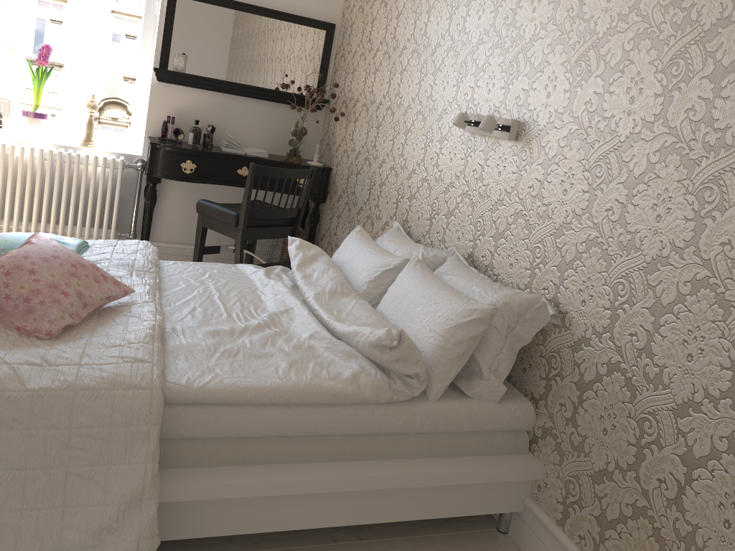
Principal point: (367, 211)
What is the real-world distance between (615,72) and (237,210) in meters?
2.07

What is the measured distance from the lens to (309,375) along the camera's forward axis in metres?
1.69

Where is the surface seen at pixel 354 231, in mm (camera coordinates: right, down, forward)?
(-56, 87, 2799)

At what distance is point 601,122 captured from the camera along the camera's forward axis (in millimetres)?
1810

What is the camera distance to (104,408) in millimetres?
1397

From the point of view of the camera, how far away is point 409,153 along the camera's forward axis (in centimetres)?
298

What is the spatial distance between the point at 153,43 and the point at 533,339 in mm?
3191

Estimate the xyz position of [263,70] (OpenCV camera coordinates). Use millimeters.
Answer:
(-669, -910, 4085)

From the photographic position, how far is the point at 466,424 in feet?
6.04

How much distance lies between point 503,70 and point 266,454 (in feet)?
5.02

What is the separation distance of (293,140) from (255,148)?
10.5 inches

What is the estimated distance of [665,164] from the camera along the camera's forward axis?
1581 millimetres

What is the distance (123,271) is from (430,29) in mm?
1718

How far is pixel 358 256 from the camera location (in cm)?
255

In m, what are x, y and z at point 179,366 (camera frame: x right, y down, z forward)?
(-0.48, 0.40, 1.62)

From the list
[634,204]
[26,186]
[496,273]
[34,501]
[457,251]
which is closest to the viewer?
[34,501]

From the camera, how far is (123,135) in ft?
13.5

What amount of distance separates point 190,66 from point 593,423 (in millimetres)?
3161

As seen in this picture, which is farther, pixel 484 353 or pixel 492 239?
pixel 492 239

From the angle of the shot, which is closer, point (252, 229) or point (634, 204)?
point (634, 204)

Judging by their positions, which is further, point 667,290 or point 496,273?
point 496,273

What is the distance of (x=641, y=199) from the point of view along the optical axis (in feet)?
5.38

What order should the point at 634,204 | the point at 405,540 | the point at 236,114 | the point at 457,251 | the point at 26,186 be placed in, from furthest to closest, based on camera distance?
1. the point at 236,114
2. the point at 26,186
3. the point at 457,251
4. the point at 405,540
5. the point at 634,204
